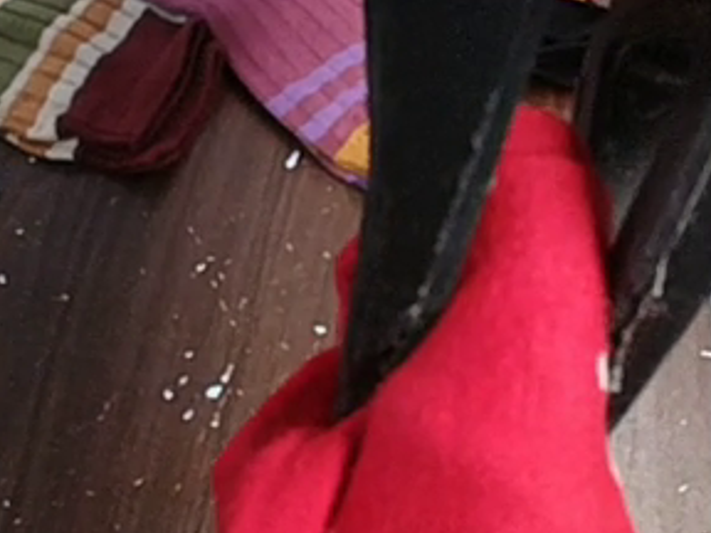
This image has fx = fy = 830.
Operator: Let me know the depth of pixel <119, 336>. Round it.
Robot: Around 29 centimeters
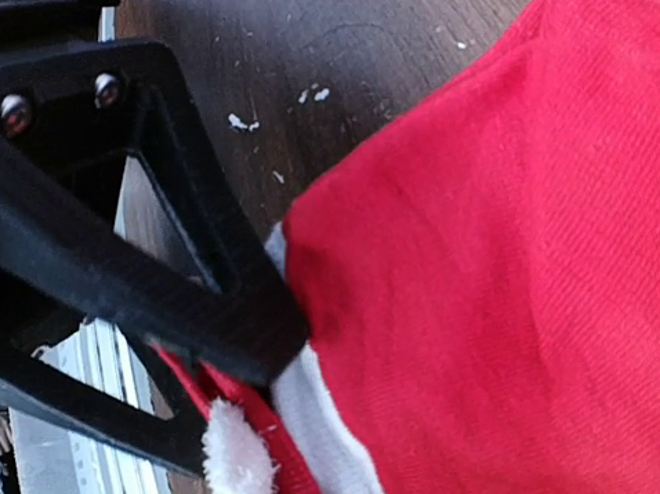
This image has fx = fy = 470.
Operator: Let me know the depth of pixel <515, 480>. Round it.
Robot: Around 6 centimeters
